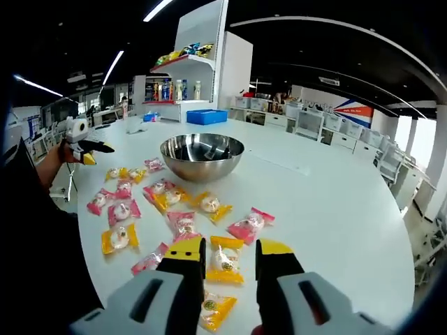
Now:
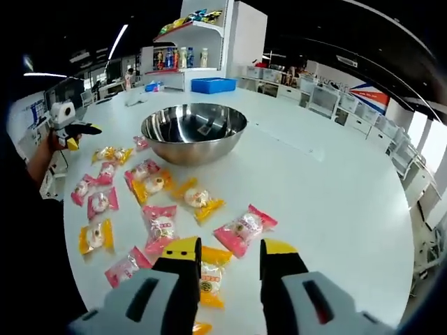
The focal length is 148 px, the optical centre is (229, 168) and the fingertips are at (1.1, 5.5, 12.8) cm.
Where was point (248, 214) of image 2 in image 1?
[251, 214]
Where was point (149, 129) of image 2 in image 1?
[166, 151]
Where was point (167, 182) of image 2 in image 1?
[183, 195]
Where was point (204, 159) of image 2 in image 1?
[212, 176]
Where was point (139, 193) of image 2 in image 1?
[161, 203]
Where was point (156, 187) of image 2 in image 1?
[175, 198]
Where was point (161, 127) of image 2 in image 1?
[175, 152]
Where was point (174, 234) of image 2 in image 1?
[195, 231]
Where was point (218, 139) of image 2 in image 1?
[223, 160]
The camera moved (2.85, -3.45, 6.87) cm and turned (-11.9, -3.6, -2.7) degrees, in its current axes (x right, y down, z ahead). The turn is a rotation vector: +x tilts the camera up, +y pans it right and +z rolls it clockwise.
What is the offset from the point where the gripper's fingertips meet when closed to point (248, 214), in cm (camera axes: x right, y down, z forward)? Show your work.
Same point in image 1: (251, 214)
Lens distortion: small
Without the rotation = (251, 214) rotated by (11.9, 3.6, 2.7) degrees = (258, 183)
Parallax in y = 183 - 214 = -31 px
Pixels from centre = 183 - 168 = 15 px
Depth = (focal length * move down - pixels from centre * move ahead) / parallax = (148 * (-3.45) - 15 * 6.87) / (-31) = (-510.6 - 103.05) / (-31) = -613.65 / (-31) = 19.8 cm
Right of the camera: about 2.6 cm
Down from the camera: about 6.5 cm
Offset = (right, down, depth) - fingertips = (2.6, 6.5, 19.8) - (1.1, 5.5, 12.8) = (1.5, 1.0, 7.0) cm
Between the fingers? no
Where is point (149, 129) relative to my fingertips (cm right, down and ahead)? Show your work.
Same point in image 1: (166, 151)
Lens distortion: too large to triangulate
Depth by eye: about 25.0 cm
Right of the camera: about -15.7 cm
Down from the camera: about -7.6 cm
Offset = (right, down, depth) - fingertips = (-15.7, -7.6, 25.0) - (1.1, 5.5, 12.8) = (-16.8, -13.1, 12.2) cm
Between the fingers? no
